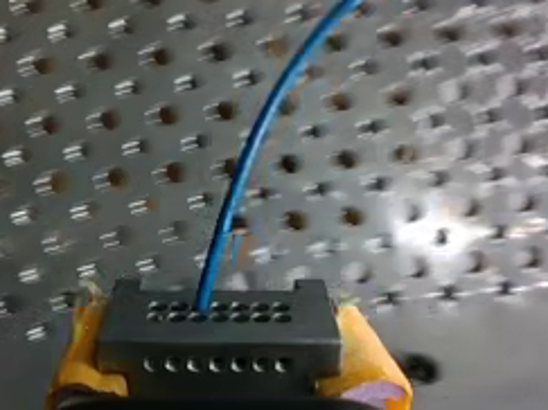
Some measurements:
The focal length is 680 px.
Prompt: Please estimate how far the surface at (x=400, y=109) lies from the surface at (x=375, y=181).
Response: 26 millimetres.

Prompt: Can you tell how far the surface at (x=400, y=109) is from the camera?
Response: 239 millimetres.

Prompt: What is the depth value of the surface at (x=398, y=34)?
Response: 240 millimetres.

Prompt: Is the surface at (x=407, y=226) less than 500 millimetres away from where the picture was taken? (yes/no)
Response: Yes.

Prompt: Tell me the distance from the viewpoint to the surface at (x=359, y=221).
Response: 237 millimetres.

Prompt: Q: distance between the surface at (x=472, y=120) and the surface at (x=398, y=34)?
Response: 39 millimetres.

Prompt: Does the gap between the lens and the surface at (x=375, y=181) exceed 430 millimetres? (yes/no)
Response: No.

Prompt: Give me the depth of the surface at (x=472, y=120).
Response: 242 millimetres.

